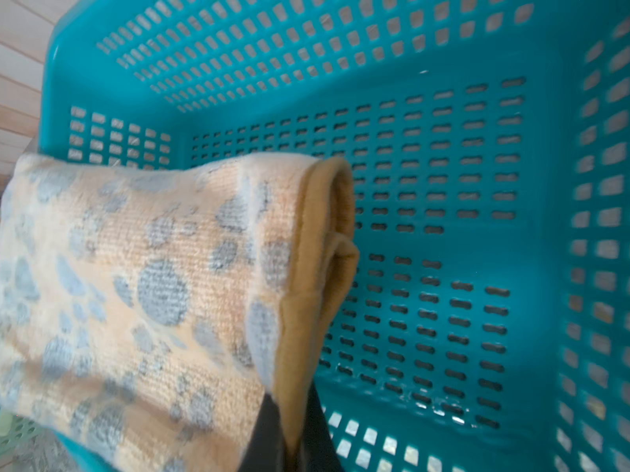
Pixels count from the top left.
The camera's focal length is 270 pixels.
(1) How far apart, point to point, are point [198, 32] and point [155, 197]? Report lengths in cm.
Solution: 11 centimeters
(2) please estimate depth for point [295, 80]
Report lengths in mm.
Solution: 192 millimeters
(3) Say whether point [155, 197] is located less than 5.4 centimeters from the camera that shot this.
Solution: No
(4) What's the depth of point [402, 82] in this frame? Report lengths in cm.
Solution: 18 centimeters
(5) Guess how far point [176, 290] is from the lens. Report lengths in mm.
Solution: 100 millimeters
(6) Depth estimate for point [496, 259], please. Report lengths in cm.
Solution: 16 centimeters
